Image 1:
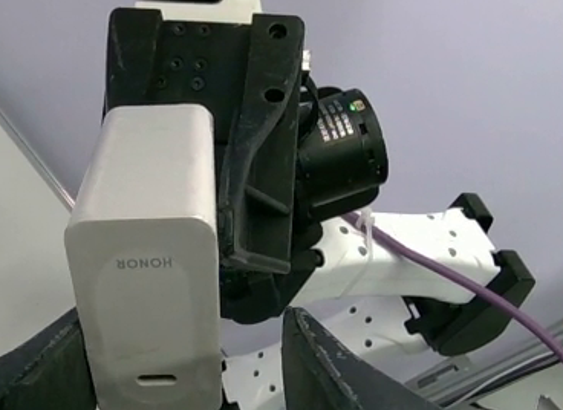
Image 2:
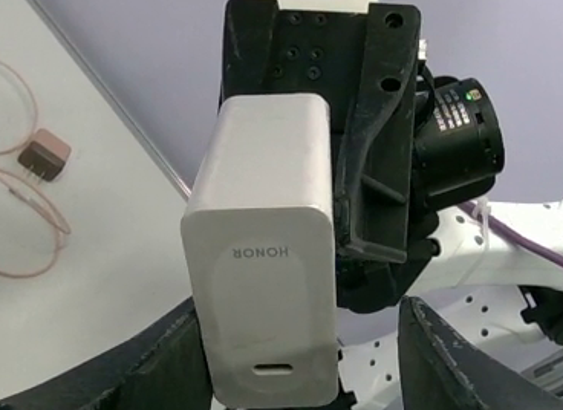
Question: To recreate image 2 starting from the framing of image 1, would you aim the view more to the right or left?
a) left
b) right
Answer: a) left

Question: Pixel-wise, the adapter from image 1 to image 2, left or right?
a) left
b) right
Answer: b) right

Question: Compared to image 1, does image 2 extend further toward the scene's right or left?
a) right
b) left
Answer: b) left

